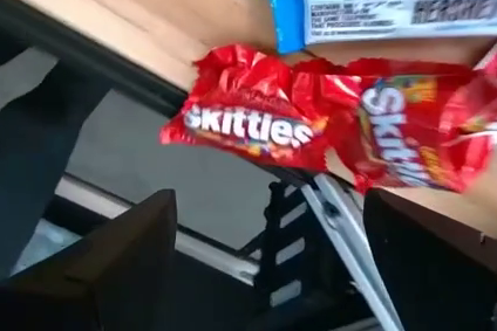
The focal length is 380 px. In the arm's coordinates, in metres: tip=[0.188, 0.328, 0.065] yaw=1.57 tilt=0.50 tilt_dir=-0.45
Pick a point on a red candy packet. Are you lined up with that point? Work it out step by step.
Red candy packet: at (244, 116)
Spot straight below the gripper: (299, 89)
Error right in the picture ≈ -0.021 m
Error up in the picture ≈ -0.015 m
Picture right, in the arm's axes = (cos(yaw), sin(yaw)) = (cos(1.57), sin(1.57)) = (0.001, 1.000)
Picture up, in the arm's axes = (-sin(yaw), cos(yaw)) = (-1.000, 0.001)
Move = error right * picture right + error up * picture up = -0.021 * (0.001, 1.000) + (-0.015) * (-1.000, 0.001) = (0.015, -0.021) m
Target = tip + move = (0.188, 0.328) + (0.015, -0.021) = (0.203, 0.307) m
Distance to move = sqrt(0.015^2 + (-0.021)^2) = 0.026 m
Lined up (within 0.02 m)? 0.026 >= 0.02, so no
